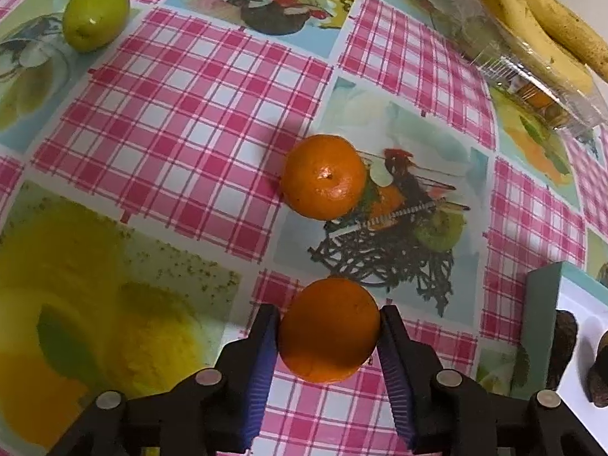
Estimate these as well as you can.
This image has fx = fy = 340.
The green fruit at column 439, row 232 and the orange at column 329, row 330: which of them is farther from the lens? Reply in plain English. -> Of the green fruit at column 439, row 232 and the orange at column 329, row 330, the more distant from the viewpoint is the green fruit.
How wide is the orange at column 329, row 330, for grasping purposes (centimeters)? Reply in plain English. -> Edge to edge, the orange at column 329, row 330 spans 3.1 cm.
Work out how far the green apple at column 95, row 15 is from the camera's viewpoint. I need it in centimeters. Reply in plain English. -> The green apple at column 95, row 15 appears at a camera distance of 11.9 cm.
